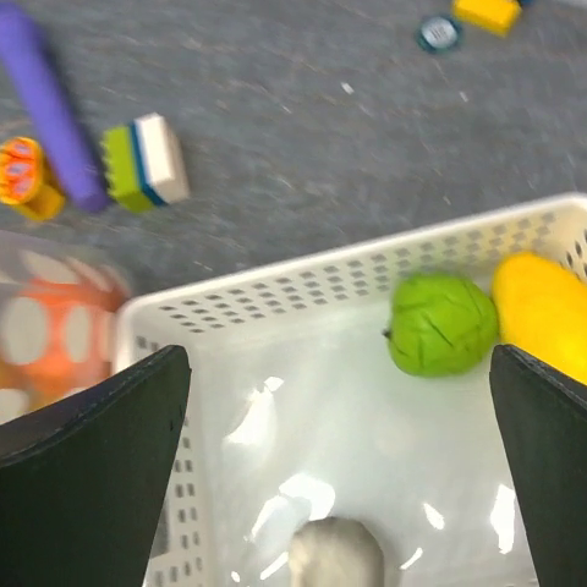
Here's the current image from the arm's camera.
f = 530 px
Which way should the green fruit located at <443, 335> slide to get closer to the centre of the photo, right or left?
left

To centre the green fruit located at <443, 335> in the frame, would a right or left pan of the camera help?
right

